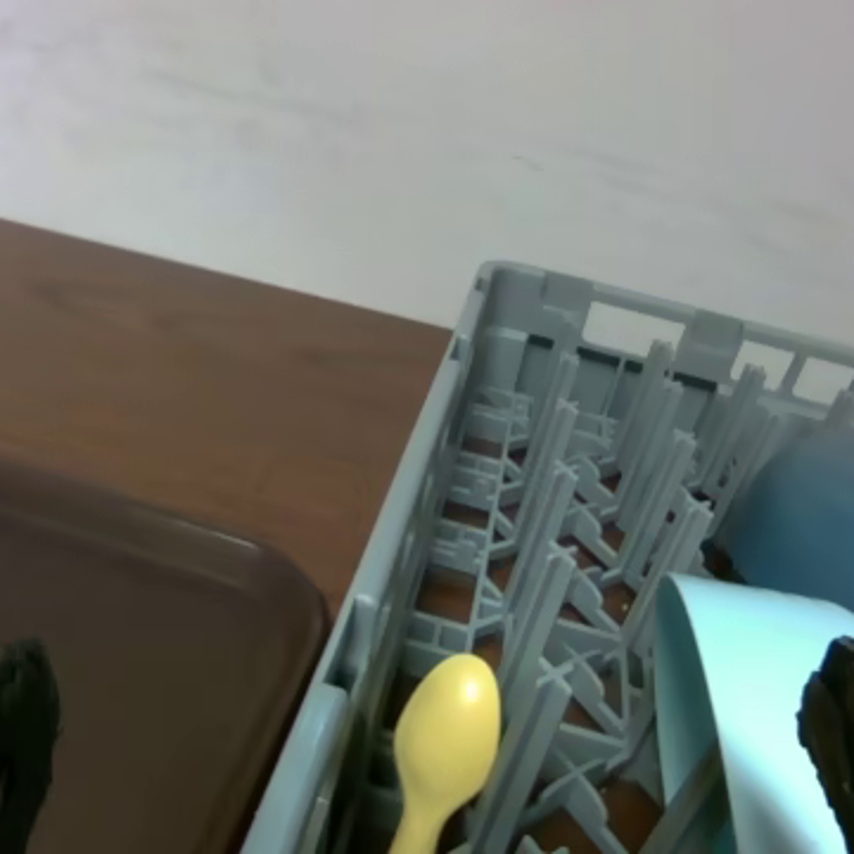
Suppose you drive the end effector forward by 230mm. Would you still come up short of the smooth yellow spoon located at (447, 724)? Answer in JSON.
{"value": false}
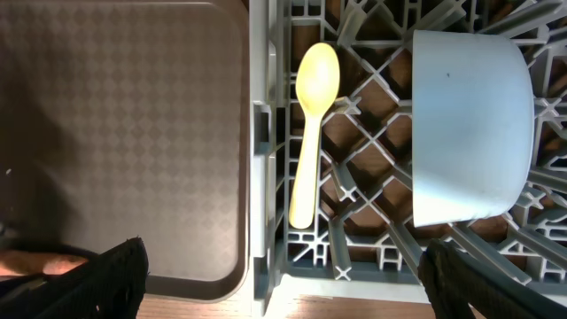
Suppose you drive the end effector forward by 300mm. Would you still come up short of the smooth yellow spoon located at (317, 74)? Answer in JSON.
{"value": false}
